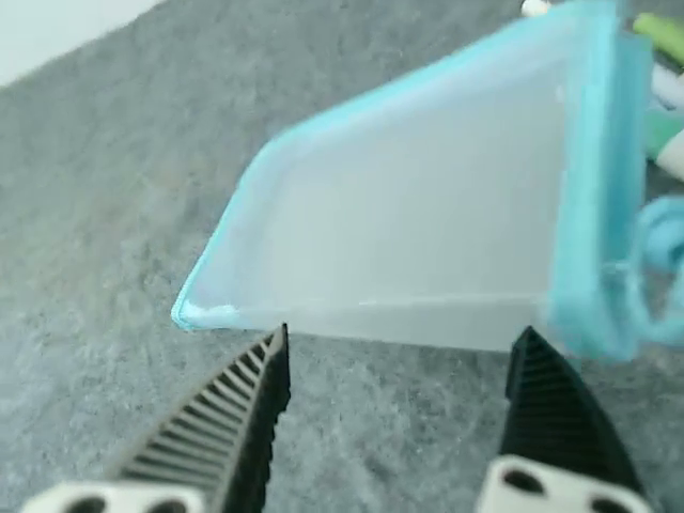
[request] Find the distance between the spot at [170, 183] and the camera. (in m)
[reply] That's 0.301 m.
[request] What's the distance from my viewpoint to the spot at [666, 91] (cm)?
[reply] Maybe 21.1 cm.
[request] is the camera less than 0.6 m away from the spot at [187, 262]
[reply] Yes
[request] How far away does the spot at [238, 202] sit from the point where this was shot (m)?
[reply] Its depth is about 0.263 m.
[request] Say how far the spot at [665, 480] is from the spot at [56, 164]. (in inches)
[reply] Approximately 15.3 in.
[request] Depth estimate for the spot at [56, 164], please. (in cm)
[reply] Maybe 33.9 cm.
